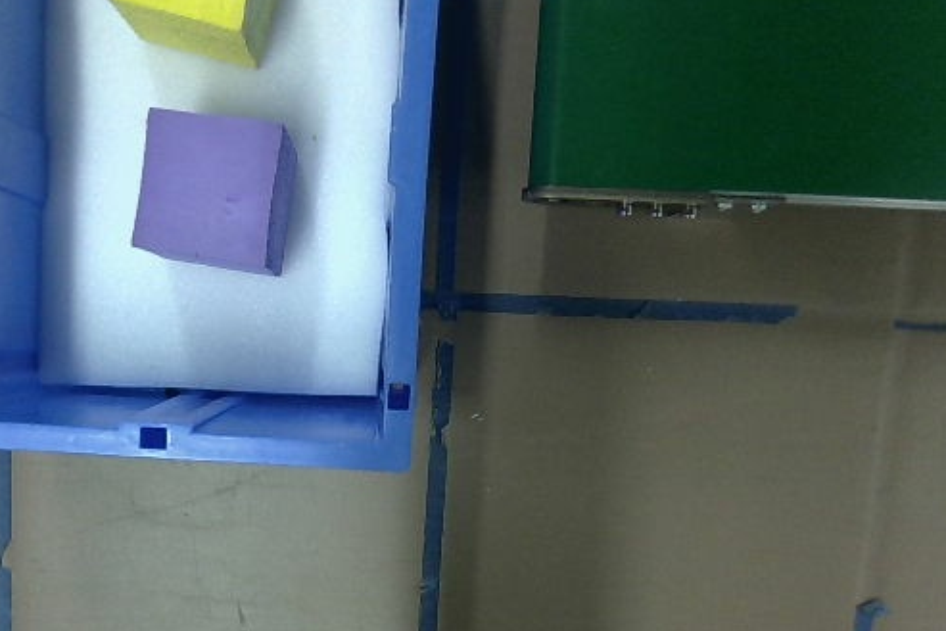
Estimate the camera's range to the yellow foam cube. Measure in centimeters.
36.2 cm.
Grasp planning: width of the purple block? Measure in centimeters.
6.5 cm.
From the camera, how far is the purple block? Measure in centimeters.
36.9 cm.
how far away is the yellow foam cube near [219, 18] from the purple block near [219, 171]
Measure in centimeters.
6.1 cm.
